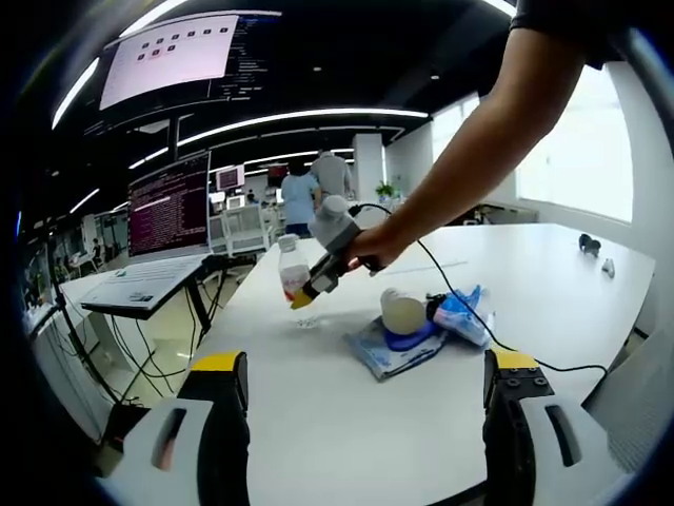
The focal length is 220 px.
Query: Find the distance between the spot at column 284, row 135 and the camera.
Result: 507.2 centimetres.
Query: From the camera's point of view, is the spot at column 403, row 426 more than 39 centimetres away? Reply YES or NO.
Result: NO.
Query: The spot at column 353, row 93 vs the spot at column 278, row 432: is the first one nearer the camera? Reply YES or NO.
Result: NO.
